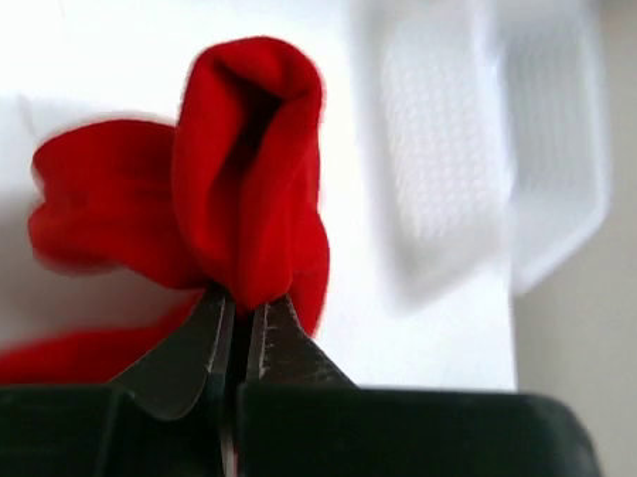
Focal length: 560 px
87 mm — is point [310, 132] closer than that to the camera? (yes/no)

no

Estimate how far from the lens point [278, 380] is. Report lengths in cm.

approximately 8 cm

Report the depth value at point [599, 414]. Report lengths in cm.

approximately 71 cm

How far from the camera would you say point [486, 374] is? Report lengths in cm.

approximately 65 cm

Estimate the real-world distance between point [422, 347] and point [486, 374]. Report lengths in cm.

approximately 16 cm

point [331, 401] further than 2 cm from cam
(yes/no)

yes

